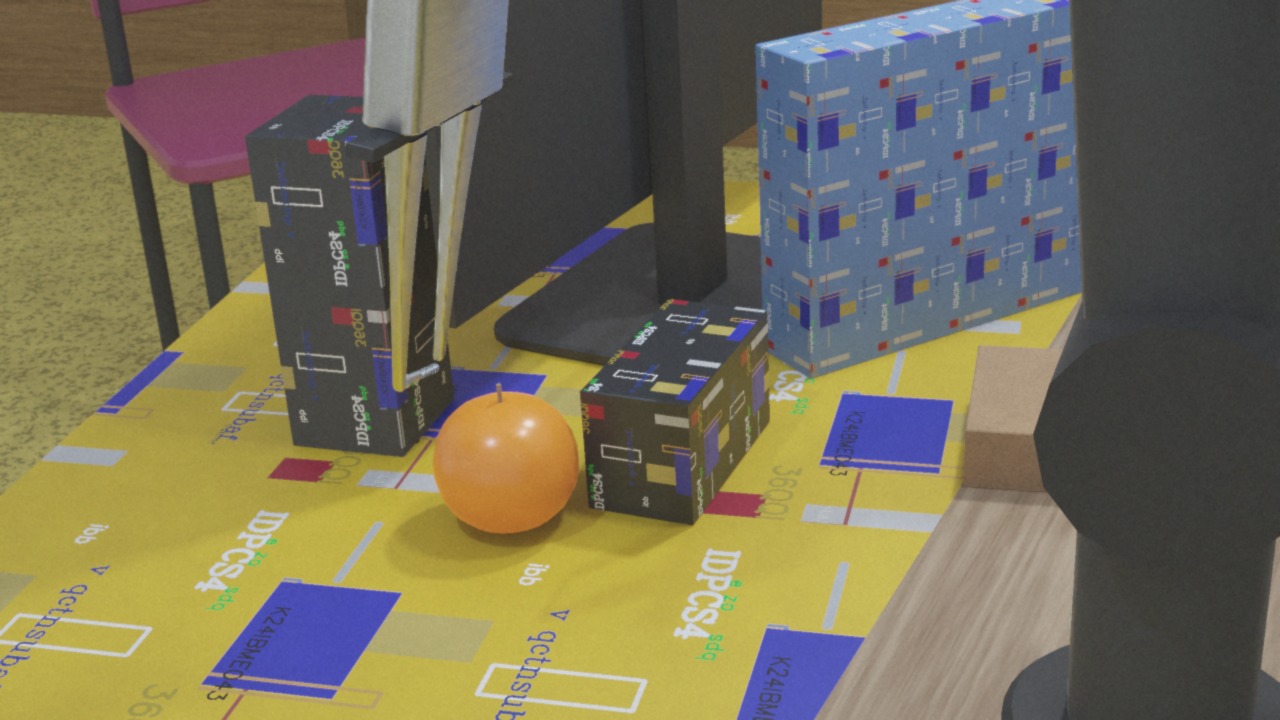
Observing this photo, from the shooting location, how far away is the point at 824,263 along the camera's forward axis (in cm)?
106.5

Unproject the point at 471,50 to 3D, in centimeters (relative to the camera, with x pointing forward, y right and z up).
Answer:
(71.6, -6.8, 12.6)

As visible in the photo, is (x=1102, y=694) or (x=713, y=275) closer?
(x=1102, y=694)

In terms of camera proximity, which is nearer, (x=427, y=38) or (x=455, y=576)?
(x=427, y=38)

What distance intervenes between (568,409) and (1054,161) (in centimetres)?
35.3

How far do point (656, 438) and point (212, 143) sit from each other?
134.6 cm

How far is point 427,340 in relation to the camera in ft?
3.435

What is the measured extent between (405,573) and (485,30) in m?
0.317

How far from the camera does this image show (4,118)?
3.882m

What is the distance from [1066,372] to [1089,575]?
10.4 cm

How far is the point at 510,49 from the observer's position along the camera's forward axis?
980 millimetres

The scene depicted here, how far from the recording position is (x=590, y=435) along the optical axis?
94.2 cm

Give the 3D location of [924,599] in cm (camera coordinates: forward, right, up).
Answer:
(86.6, 14.0, -11.8)

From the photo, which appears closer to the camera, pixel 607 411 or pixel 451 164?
pixel 451 164

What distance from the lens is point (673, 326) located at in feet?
3.280

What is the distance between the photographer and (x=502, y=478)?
0.904 metres

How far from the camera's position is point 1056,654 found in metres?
0.759
